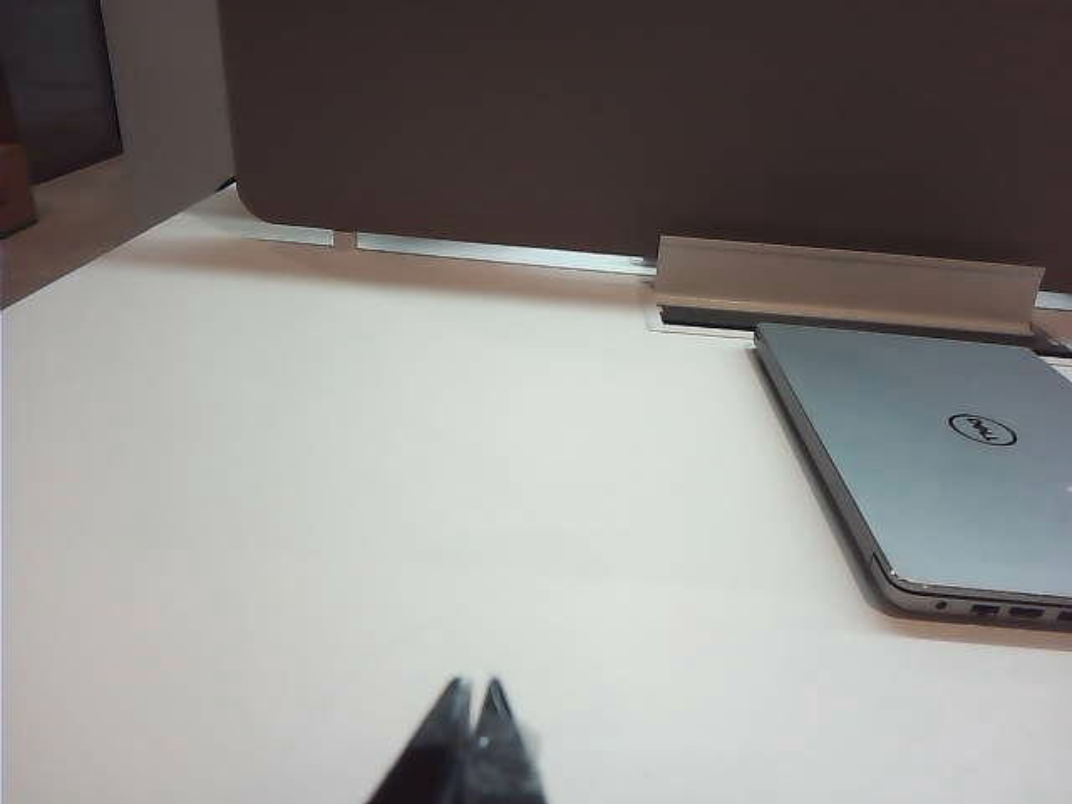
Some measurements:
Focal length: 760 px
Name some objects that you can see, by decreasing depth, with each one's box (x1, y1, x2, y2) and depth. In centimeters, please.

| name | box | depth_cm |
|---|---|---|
| dark desk divider panel | [219, 0, 1072, 290] | 71.8 |
| silver laptop | [755, 323, 1072, 628] | 45.3 |

